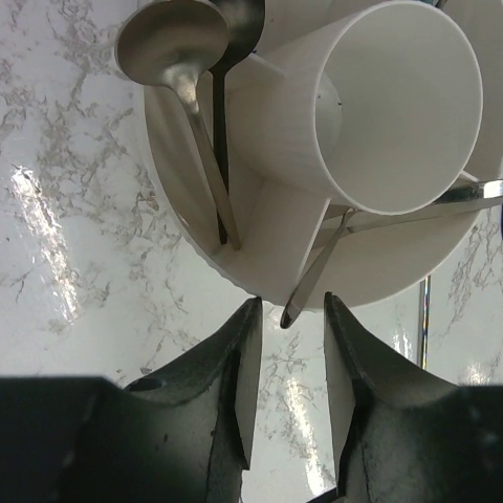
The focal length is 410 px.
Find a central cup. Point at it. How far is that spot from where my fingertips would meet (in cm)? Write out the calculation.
Where the fingertips would meet: at (291, 304), depth: about 14.9 cm
Central cup: at (368, 126), depth: about 19.4 cm
Forward = object depth - fingertip depth = 19.4 - 14.9 = 4.5 cm
Right of the fingertips: about 3.6 cm
Down from the fingertips: about -7.8 cm
Straight-line distance = sqrt(forward^2 + right^2 + down^2) = sqrt(4.5^2 + 3.6^2 + (-7.8)^2) = 9.7 cm
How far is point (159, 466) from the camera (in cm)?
4.5
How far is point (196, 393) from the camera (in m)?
0.062
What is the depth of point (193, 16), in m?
0.101
